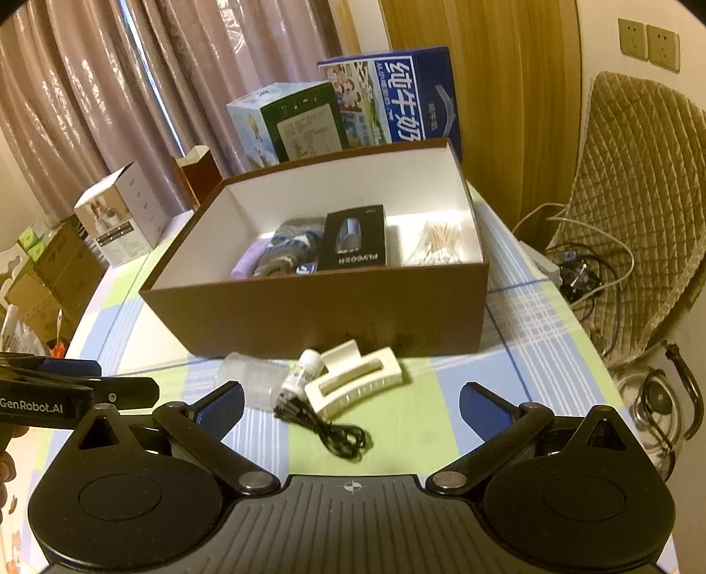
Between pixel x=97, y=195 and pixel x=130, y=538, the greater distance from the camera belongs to pixel x=97, y=195.
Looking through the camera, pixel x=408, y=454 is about 10.0 inches away.
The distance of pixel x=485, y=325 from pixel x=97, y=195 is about 28.3 inches.
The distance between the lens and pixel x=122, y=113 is 41.1 inches.
